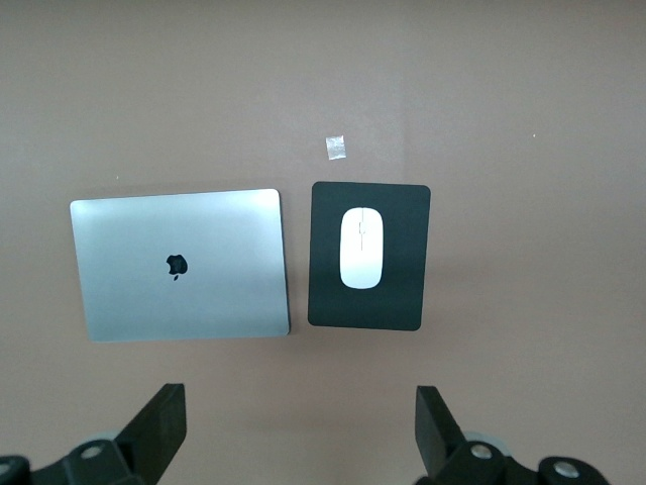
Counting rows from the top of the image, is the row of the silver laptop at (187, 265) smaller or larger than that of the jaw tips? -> Smaller
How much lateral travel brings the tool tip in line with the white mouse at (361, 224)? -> Right by 5.9 centimeters
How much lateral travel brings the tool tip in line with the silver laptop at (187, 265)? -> Left by 19.0 centimeters
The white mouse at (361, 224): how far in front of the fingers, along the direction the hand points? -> ~39.0 centimeters
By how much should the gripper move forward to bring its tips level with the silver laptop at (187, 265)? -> ~39.8 centimeters
